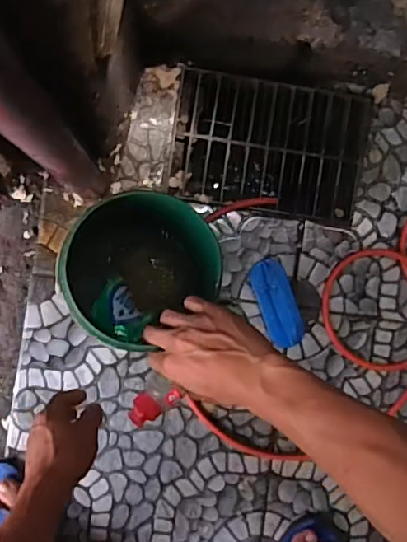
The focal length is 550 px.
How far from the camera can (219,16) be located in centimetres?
68.8

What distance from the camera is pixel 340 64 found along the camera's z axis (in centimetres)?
86.2

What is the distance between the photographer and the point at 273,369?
476 millimetres

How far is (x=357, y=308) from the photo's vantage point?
0.866 metres

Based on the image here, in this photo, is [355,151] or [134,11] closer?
[134,11]

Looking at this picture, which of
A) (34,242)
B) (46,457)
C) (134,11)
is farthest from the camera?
(34,242)

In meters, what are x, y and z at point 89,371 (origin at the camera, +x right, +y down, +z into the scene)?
(-0.170, 0.150, 0.819)

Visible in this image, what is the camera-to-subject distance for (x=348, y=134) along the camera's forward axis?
86.2cm

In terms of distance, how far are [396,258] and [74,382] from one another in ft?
1.757

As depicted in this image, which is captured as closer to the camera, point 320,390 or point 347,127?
point 320,390

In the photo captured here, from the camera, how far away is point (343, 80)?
0.867 m

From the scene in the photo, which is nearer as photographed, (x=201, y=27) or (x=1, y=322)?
(x=201, y=27)

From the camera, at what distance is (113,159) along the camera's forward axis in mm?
821

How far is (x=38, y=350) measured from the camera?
31.89 inches

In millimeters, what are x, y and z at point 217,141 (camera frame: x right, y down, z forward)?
(21, -202, 842)

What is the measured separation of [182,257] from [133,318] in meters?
0.105

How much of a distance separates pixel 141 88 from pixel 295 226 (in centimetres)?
32.1

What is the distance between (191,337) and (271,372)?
8.6cm

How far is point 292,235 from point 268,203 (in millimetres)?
62

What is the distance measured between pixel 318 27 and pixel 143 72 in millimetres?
272

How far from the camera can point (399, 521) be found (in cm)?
37.3

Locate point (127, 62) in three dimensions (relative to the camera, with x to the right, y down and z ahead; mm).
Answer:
(-98, -270, 697)

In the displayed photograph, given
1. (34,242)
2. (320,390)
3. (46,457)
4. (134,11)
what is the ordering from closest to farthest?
(320,390), (46,457), (134,11), (34,242)
